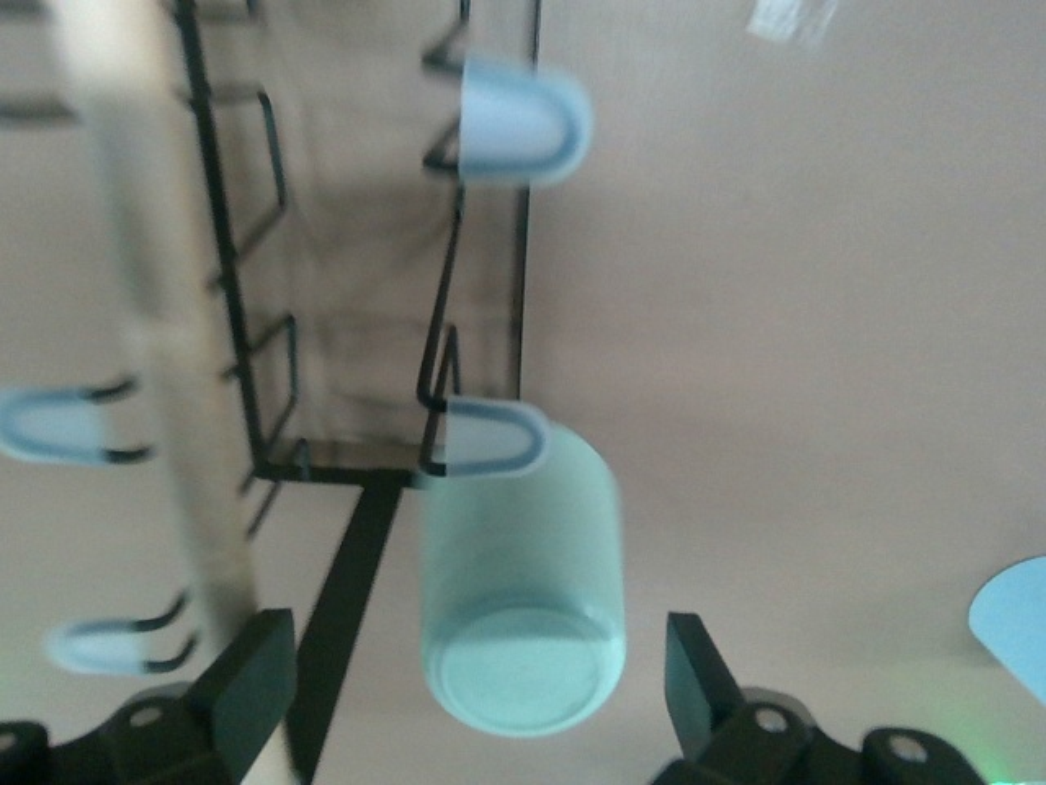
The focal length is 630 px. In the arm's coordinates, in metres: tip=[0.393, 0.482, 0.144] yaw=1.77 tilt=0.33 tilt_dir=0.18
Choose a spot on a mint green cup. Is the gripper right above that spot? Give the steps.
Mint green cup: at (525, 591)
Where the gripper would land: (502, 384)
Error right in the picture ~ 0.011 m
Error up in the picture ~ -0.021 m
Picture right, in the arm's axes = (cos(yaw), sin(yaw)) = (cos(1.77), sin(1.77)) = (-0.198, 0.980)
Picture up, in the arm's axes = (-sin(yaw), cos(yaw)) = (-0.980, -0.198)
Move = error right * picture right + error up * picture up = 0.011 * (-0.198, 0.980) + (-0.021) * (-0.980, -0.198) = (0.018, 0.015) m
Goal = tip + move = (0.393, 0.482) + (0.018, 0.015) = (0.411, 0.497) m
Distance to move = sqrt(0.018**2 + 0.015**2) = 0.023 m
Lined up (within 0.02 m)? 0.023 >= 0.02, so no
